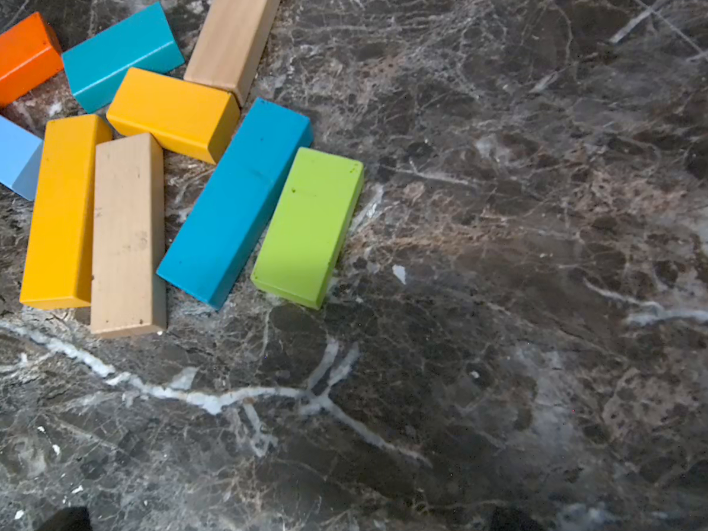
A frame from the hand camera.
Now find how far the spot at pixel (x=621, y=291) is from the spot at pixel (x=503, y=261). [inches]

1.7 inches

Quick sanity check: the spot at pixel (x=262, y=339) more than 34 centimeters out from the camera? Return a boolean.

False

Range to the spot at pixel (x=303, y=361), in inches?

6.5 inches

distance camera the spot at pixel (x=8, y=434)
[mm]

156 millimeters

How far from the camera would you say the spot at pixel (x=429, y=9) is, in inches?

8.6 inches

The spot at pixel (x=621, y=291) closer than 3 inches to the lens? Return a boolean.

False

